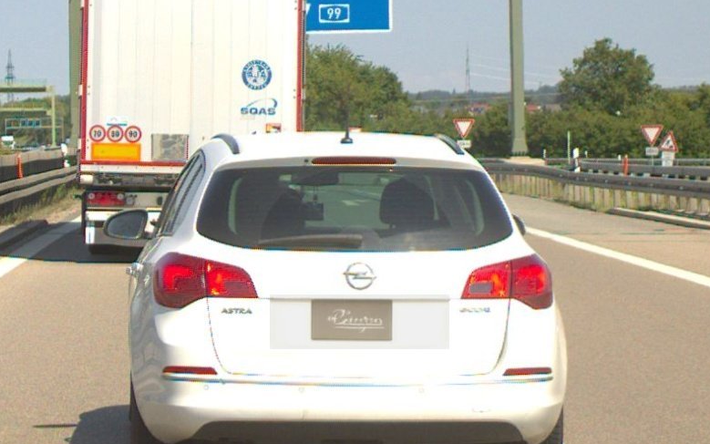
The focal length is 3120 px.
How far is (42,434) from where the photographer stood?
15328 millimetres

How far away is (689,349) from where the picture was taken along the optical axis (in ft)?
71.3

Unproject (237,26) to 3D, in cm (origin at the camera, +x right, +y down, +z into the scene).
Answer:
(-129, -213, 3432)

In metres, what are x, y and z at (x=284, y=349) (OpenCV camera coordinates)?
(-0.26, 0.46, 11.44)

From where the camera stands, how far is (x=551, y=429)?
37.6 ft

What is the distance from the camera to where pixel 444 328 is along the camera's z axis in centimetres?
1157

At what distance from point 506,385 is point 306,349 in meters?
0.75

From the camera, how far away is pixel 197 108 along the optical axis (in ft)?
113

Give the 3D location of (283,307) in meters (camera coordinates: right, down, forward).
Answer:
(-0.26, 0.31, 11.45)

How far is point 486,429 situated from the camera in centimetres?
1138

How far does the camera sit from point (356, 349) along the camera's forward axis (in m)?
11.5

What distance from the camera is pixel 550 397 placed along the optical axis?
11367 mm

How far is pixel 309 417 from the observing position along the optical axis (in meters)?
11.4

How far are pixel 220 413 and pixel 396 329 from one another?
71 cm
